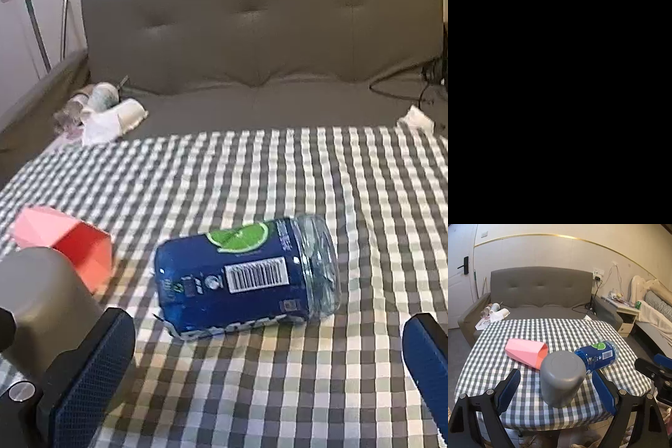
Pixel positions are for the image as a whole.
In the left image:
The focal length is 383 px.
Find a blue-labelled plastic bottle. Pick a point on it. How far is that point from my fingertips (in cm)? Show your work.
Where the fingertips would meet: at (272, 314), depth ≈ 12.9 cm
Blue-labelled plastic bottle: at (249, 280), depth ≈ 21.5 cm
Ahead = object depth - fingertip depth = 21.5 - 12.9 = 8.6 cm
Right of the fingertips ≈ -1.3 cm
Down from the fingertips ≈ 0.4 cm
Total distance = sqrt(ahead^2 + right^2 + down^2) = sqrt(8.6^2 + (-1.3)^2 + 0.4^2) = 8.7 cm
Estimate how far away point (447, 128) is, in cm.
82.0
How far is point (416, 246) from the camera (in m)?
0.295
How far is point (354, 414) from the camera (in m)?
0.198
